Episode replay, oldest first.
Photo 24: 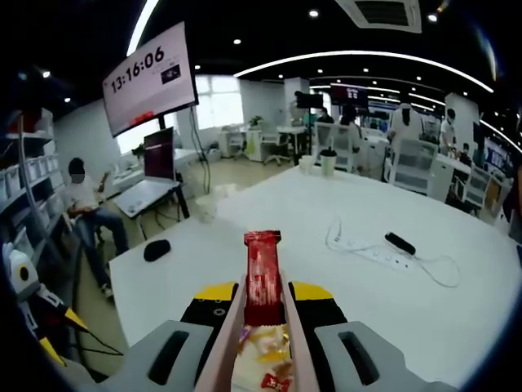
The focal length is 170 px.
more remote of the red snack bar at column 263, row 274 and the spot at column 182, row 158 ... The spot at column 182, row 158.
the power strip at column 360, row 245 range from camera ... 42.9 cm.
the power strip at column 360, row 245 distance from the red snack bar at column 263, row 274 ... 41.6 cm.
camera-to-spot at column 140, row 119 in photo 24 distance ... 53.5 cm.
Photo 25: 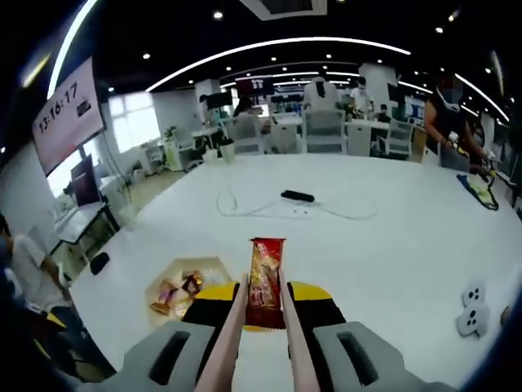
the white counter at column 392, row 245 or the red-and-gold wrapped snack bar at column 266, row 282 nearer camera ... The red-and-gold wrapped snack bar.
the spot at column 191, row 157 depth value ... 370.6 cm.
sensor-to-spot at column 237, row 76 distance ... 497.1 cm.
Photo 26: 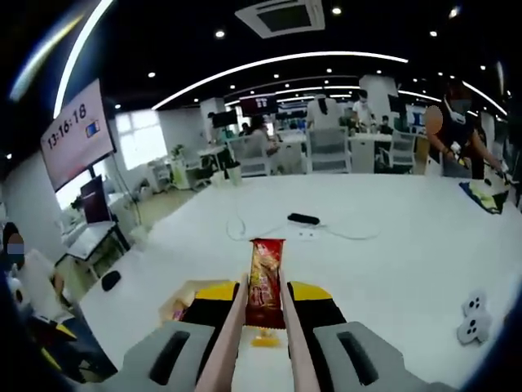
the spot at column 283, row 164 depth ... 262.0 cm.
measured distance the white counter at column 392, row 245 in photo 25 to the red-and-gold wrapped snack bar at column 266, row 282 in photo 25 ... 38.2 cm.
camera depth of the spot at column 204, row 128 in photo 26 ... 581.5 cm.
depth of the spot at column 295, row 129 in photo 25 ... 244.0 cm.
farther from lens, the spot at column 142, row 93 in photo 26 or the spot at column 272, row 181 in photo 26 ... The spot at column 142, row 93 in photo 26.
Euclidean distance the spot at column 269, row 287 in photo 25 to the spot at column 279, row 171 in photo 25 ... 72.3 cm.
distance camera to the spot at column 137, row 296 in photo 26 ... 35.0 cm.
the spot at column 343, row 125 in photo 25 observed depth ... 151.0 cm.
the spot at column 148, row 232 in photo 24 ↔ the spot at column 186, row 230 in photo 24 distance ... 186.4 cm.
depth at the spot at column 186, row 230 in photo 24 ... 56.2 cm.
